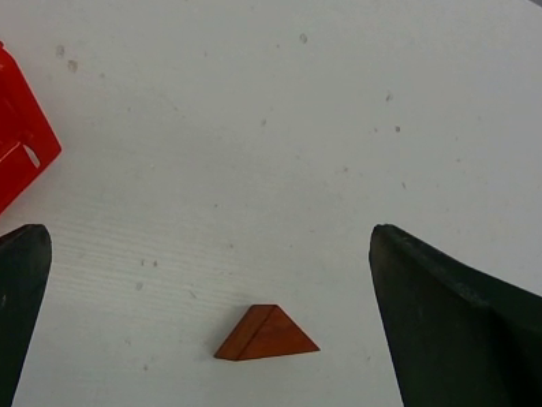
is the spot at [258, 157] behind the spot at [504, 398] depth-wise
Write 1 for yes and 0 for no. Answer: 1
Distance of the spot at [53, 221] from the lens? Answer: I'd say 11.5 inches.
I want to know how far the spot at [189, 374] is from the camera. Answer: 12.5 inches.
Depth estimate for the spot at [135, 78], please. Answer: About 13.1 inches.
